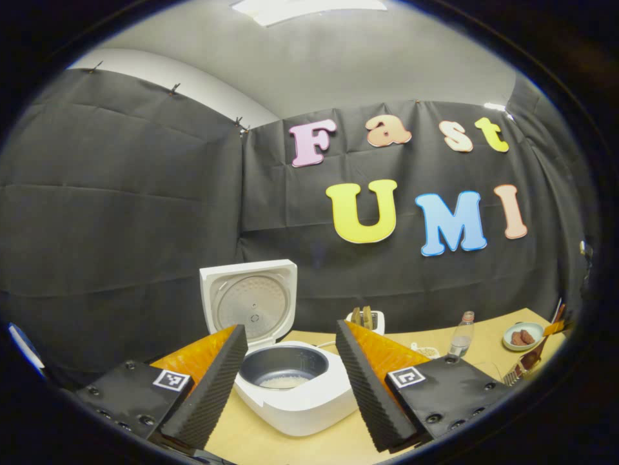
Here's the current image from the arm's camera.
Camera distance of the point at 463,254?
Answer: Looking through the camera, the point at 463,254 is about 74.3 centimetres away.
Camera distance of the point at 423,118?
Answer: Looking through the camera, the point at 423,118 is about 87.1 centimetres away.
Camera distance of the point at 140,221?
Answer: Looking through the camera, the point at 140,221 is about 63.1 centimetres away.
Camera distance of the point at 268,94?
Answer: Looking through the camera, the point at 268,94 is about 228.6 centimetres away.
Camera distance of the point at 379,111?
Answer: Looking through the camera, the point at 379,111 is about 99.8 centimetres away.
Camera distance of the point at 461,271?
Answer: Looking through the camera, the point at 461,271 is about 73.2 centimetres away.
